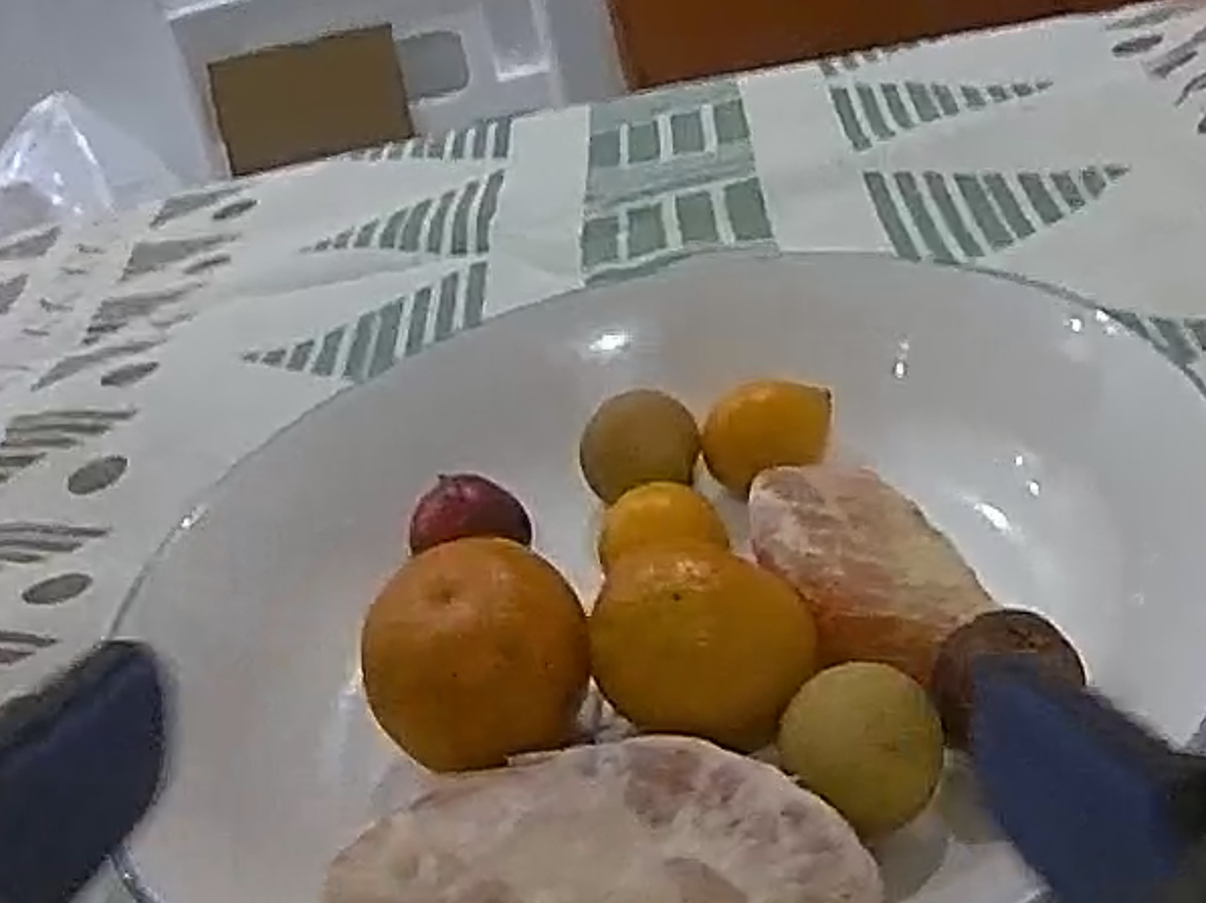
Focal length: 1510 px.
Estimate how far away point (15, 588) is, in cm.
36.6
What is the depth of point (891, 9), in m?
0.754
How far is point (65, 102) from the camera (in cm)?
177.3
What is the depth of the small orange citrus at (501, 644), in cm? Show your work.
True size ≈ 4.0 cm
Opposite edges: (362, 680), (581, 625)
Size in pixels = √((581 - 362)² + (680 - 625)²) = 226 px
Depth = focal length · true size / size in pixels = 1510 · 4.0 / 226 = 26.7 cm
